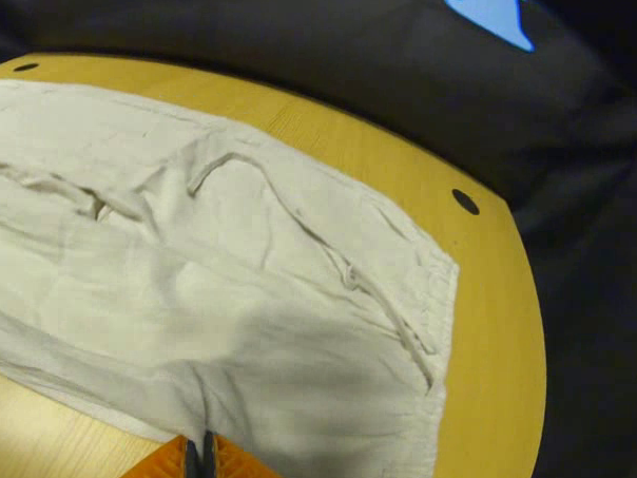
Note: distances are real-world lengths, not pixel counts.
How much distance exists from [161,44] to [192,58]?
0.069 metres

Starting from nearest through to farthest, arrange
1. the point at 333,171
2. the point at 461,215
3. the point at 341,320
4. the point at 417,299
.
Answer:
1. the point at 341,320
2. the point at 417,299
3. the point at 333,171
4. the point at 461,215

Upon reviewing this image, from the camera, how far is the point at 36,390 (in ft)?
0.409

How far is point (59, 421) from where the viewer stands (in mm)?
121

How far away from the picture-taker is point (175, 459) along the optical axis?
0.094 m

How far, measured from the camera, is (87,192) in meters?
0.243

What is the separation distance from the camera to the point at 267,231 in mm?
291

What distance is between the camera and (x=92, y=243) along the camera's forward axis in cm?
21.1

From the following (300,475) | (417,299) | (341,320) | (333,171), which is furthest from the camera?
(333,171)

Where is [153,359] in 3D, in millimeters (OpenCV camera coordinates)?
(-95, 80, 170)

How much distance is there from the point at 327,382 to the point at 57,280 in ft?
0.664

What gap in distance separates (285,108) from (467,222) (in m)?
0.333

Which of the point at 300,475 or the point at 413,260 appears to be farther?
the point at 413,260

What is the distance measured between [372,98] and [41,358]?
61.8 cm

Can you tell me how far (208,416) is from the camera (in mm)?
153

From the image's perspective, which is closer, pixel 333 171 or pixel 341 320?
pixel 341 320

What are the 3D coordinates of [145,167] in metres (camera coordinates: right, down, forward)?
(-0.158, -0.085, 0.290)

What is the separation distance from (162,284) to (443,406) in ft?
0.818

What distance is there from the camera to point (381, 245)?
339 mm

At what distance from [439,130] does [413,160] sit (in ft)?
0.352

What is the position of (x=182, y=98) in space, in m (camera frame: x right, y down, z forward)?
(-0.172, -0.242, 0.433)

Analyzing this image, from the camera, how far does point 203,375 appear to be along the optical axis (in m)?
0.174

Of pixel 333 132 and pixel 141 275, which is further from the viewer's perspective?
pixel 333 132
